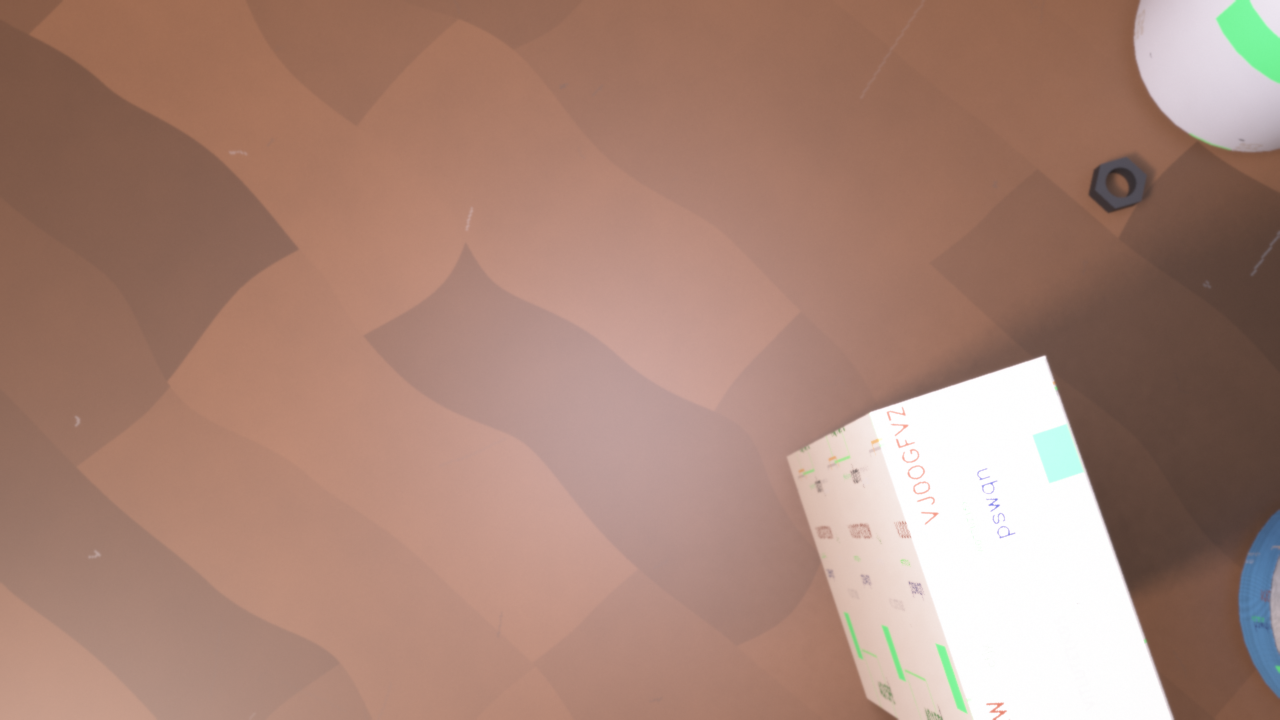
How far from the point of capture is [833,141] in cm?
55.1

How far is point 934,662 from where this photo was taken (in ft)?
1.219

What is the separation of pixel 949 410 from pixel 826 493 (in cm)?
12.0

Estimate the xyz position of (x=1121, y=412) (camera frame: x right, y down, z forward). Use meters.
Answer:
(0.163, 0.018, 0.541)

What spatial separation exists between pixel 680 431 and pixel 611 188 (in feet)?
0.285

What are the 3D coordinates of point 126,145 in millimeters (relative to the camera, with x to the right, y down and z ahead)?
(-177, -74, 549)

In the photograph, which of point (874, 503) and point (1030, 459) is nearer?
point (1030, 459)

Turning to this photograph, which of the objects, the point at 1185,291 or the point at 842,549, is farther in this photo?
the point at 1185,291

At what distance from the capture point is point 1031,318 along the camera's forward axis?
0.544 m

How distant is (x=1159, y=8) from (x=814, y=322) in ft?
0.501

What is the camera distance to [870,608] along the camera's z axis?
451 millimetres

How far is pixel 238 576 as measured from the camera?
0.533 m

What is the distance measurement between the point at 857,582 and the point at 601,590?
105 millimetres

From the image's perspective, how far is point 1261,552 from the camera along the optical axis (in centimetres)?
52.0

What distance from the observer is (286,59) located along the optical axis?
1.813ft

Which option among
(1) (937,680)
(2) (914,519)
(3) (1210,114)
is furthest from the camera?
(3) (1210,114)

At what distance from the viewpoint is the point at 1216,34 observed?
1.588 ft

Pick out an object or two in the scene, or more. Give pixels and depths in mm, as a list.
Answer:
- nut [1131, 178]: 545 mm
